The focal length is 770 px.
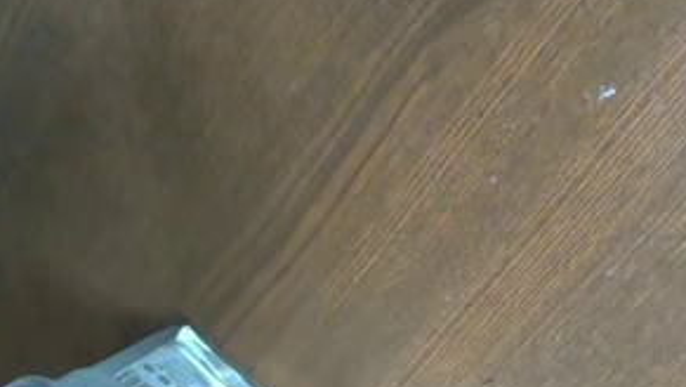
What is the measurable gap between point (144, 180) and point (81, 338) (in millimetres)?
91

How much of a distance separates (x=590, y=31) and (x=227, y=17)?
0.155m

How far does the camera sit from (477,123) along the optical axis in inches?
12.14

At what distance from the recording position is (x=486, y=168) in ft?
1.019

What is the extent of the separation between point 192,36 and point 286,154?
67 millimetres

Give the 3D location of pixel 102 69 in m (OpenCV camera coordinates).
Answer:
(-0.108, -0.057, 0.366)

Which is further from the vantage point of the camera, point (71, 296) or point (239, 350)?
point (71, 296)

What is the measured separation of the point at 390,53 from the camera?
1.036ft

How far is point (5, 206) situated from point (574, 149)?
0.907ft

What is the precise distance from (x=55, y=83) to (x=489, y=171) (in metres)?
0.208

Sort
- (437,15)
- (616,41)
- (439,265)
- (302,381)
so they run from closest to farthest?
(616,41)
(437,15)
(439,265)
(302,381)

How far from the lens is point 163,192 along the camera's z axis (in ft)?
1.206

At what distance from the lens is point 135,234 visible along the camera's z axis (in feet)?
1.239

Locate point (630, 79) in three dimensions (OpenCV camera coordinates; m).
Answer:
(0.112, -0.044, 0.283)

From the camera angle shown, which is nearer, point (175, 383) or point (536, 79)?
point (536, 79)

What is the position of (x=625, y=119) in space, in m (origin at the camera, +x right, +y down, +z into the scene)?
(0.111, -0.029, 0.287)

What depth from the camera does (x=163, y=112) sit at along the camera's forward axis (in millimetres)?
359

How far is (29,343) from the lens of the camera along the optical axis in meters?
0.413

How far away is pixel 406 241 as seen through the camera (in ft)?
1.081

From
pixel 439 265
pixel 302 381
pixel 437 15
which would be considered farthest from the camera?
pixel 302 381

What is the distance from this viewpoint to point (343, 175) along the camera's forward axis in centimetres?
33.4

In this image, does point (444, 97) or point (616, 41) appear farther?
point (444, 97)

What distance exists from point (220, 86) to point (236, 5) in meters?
0.036
